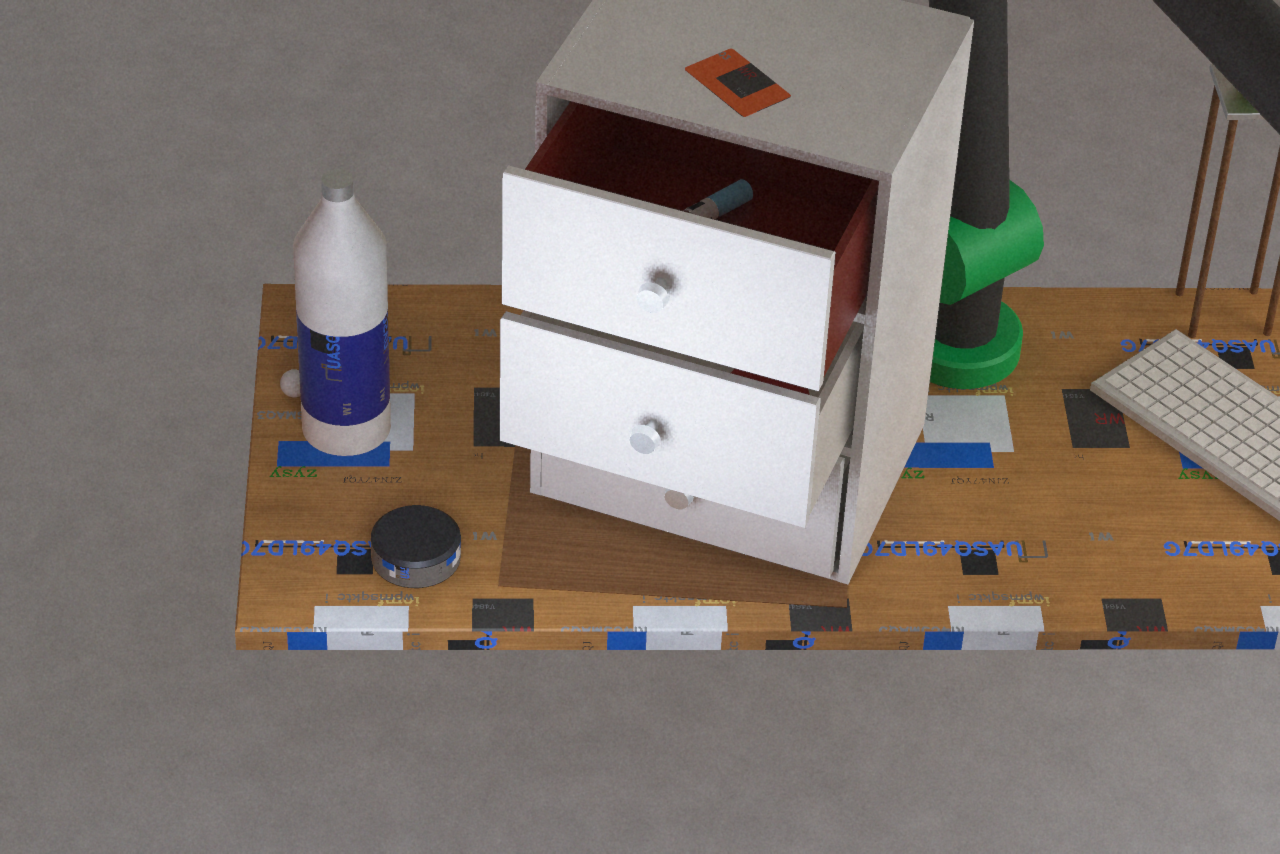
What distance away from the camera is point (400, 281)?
459.1cm

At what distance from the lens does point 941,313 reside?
331.3cm

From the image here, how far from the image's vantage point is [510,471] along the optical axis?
3.23 meters

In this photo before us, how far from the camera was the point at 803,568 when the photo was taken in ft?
10.22

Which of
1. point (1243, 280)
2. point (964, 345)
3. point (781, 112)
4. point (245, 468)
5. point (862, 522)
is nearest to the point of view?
point (781, 112)

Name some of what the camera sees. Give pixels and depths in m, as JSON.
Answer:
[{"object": "can", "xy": [415, 546], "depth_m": 3.094}, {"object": "ball", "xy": [291, 383], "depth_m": 3.276}]

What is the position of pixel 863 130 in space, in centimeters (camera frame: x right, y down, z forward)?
(19.3, -25.6, 283.4)

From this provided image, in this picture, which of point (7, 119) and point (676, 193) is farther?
point (7, 119)

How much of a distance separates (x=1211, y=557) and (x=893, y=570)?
0.31 m

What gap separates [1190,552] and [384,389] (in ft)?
2.62

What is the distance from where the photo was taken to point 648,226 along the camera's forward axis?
2.77m

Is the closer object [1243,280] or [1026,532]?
[1026,532]

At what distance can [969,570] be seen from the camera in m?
3.15

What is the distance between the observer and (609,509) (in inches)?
124.44

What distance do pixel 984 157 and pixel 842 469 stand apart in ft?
1.22

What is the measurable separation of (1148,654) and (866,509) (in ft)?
3.62

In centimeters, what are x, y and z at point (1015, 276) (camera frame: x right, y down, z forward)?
(53.0, -21.2, 464.4)

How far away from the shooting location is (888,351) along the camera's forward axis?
117.99 inches
